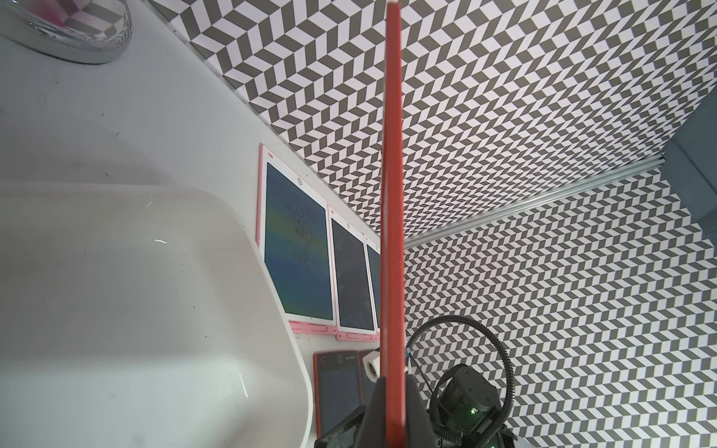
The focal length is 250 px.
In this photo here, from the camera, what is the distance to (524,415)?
0.750 meters

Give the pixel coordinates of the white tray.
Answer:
[299, 369]

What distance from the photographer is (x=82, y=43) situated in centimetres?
23.0

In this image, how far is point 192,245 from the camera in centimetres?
27.0

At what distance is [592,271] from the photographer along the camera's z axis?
0.770 metres

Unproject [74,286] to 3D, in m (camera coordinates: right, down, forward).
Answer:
(-0.221, 0.039, 0.188)

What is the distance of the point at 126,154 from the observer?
25.4cm

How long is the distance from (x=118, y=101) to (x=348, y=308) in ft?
1.606

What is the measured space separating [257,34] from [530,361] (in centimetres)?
101.7

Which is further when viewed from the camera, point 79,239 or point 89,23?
point 89,23

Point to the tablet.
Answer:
[391,194]

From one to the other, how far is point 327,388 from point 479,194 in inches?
26.92

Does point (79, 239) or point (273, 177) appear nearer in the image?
point (79, 239)

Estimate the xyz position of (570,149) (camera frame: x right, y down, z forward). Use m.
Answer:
(0.557, -0.211, 0.690)

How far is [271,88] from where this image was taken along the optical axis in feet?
1.370

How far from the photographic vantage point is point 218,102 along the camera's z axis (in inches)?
15.25

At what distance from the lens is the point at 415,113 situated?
515 millimetres

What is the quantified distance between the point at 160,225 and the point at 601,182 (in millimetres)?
1123

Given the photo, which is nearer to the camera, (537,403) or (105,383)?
(105,383)
